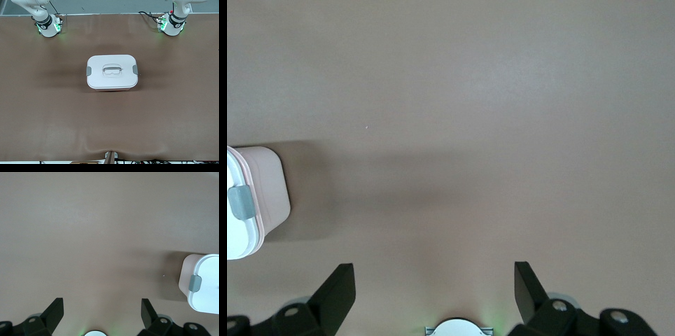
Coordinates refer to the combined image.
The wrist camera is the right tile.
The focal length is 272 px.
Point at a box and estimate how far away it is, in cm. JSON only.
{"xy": [249, 210], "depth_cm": 51.1}
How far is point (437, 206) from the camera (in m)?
0.661
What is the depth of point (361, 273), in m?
0.715
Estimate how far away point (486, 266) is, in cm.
68.8
